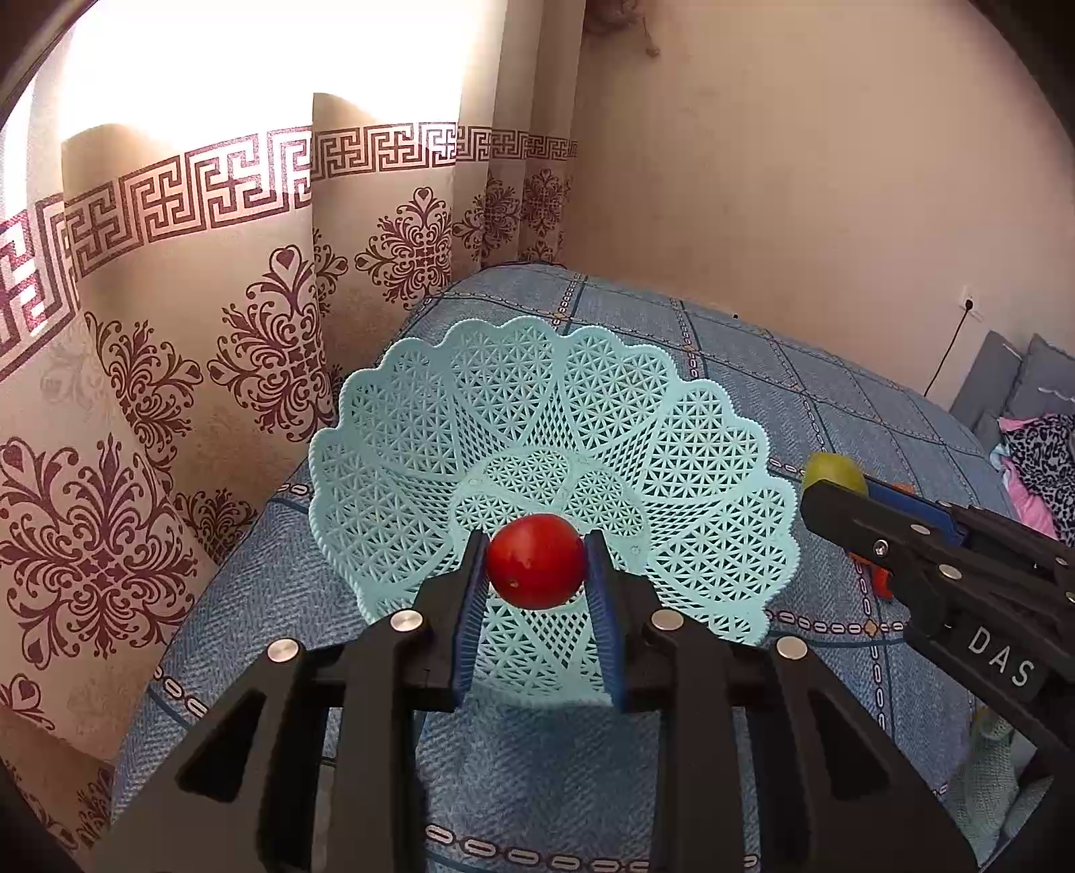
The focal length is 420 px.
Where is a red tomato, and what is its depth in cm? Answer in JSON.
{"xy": [535, 562], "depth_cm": 10.9}
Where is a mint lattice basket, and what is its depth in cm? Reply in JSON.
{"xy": [483, 428], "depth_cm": 24.4}
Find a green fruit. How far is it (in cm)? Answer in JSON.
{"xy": [838, 468], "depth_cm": 12.1}
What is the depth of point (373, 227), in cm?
35.7
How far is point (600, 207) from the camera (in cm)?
107.3
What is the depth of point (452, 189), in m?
0.378
